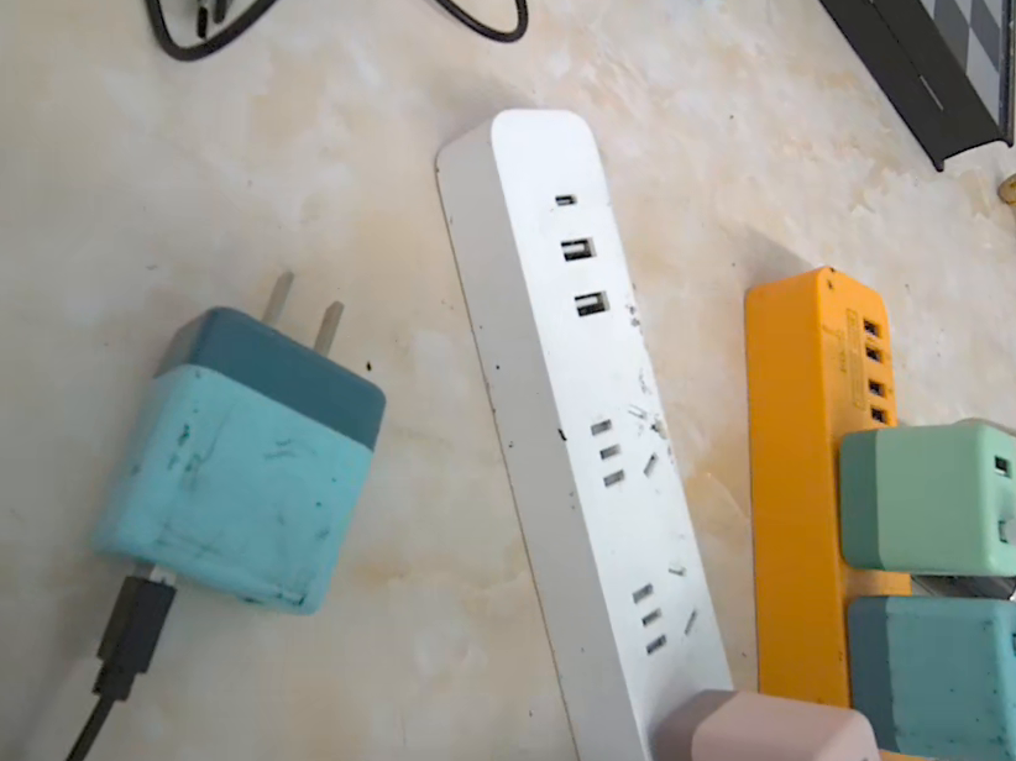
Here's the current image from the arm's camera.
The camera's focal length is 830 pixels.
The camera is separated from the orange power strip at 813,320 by 0.29 meters.
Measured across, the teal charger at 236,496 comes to 0.04 meters.
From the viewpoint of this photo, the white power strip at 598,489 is 0.21 meters away.
